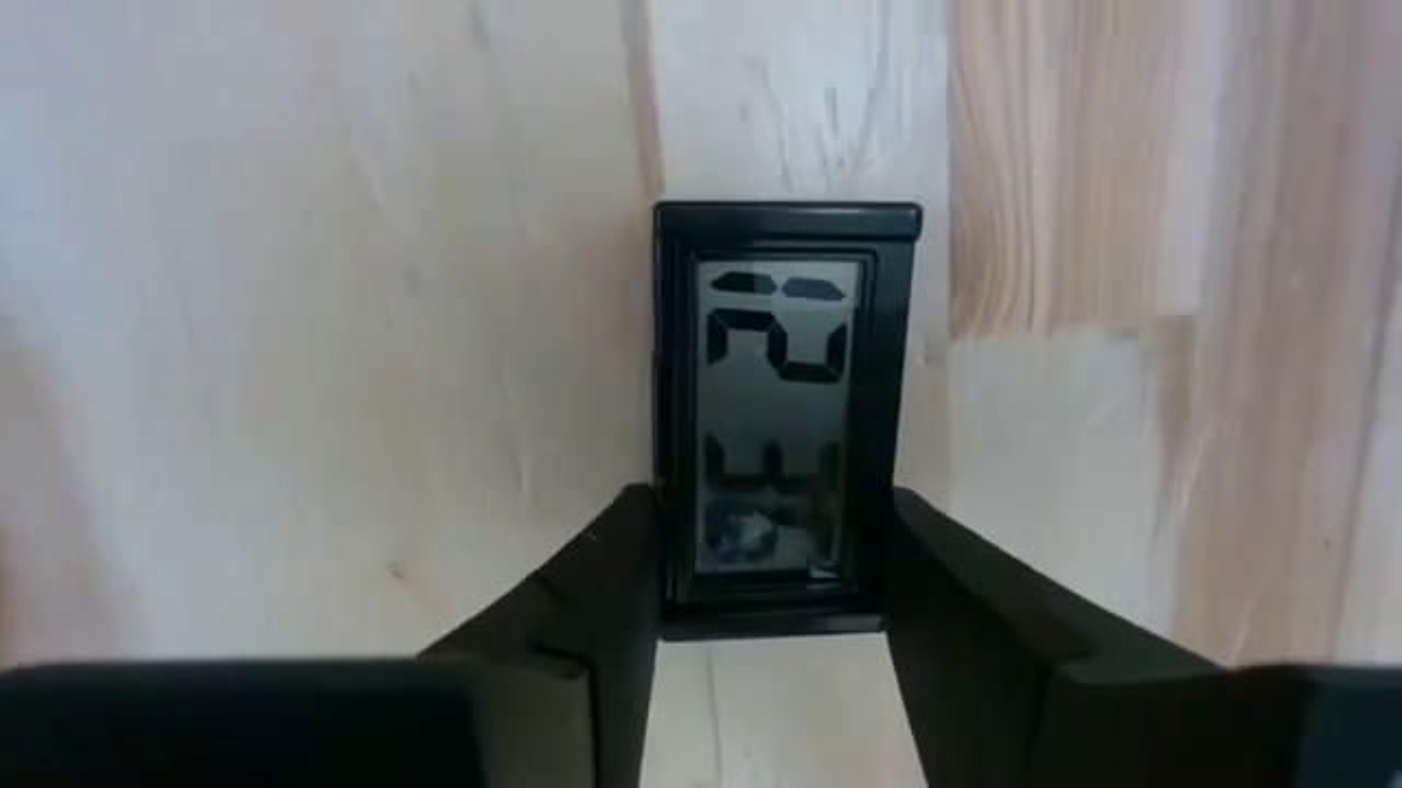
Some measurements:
In real life, the small black digital clock seen at (789, 329) is about 61 mm long.
Side to side, the width of the small black digital clock seen at (789, 329) is about 34 mm.
